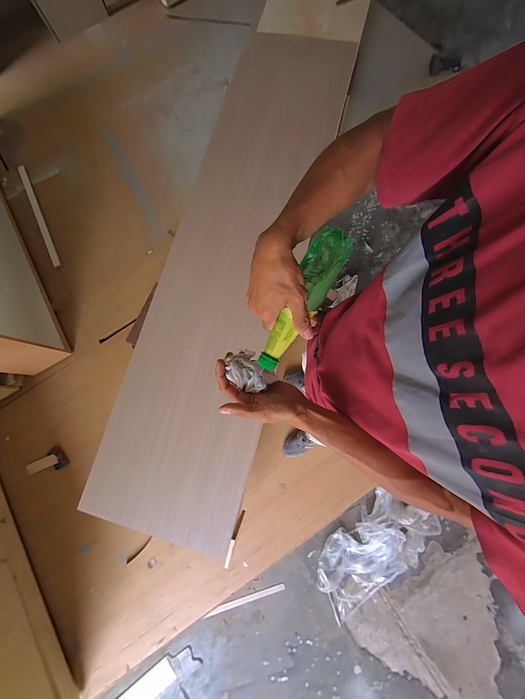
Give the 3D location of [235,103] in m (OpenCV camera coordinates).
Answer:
(-0.122, -1.121, 1.167)

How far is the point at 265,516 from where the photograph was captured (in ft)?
4.208

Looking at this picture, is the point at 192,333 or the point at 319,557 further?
the point at 319,557

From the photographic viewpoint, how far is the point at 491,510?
0.230 metres

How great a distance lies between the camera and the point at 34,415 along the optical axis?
1395 millimetres

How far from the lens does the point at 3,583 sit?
112.8cm

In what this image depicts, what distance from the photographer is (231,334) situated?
1143 millimetres

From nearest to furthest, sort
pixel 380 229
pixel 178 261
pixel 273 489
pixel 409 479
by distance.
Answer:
pixel 409 479
pixel 178 261
pixel 273 489
pixel 380 229

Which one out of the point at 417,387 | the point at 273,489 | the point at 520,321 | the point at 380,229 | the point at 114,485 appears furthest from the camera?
the point at 380,229

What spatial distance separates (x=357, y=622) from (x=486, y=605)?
58.9 centimetres

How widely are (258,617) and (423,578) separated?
0.812 metres

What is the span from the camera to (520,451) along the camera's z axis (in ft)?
0.627

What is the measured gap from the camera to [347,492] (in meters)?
1.250

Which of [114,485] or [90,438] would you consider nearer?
[114,485]

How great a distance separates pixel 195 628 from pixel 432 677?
3.589 ft

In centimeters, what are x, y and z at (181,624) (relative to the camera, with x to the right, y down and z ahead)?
(-37.7, 127.7, 119.1)

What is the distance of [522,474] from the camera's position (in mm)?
195

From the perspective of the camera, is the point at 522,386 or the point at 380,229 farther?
the point at 380,229

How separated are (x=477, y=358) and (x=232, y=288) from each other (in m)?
1.097

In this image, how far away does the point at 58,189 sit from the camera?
5.640 feet

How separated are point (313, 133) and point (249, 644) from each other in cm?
256.1

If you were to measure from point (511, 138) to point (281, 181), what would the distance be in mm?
1375

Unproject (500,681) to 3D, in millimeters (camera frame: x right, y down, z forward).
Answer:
(1028, 1436, 1108)
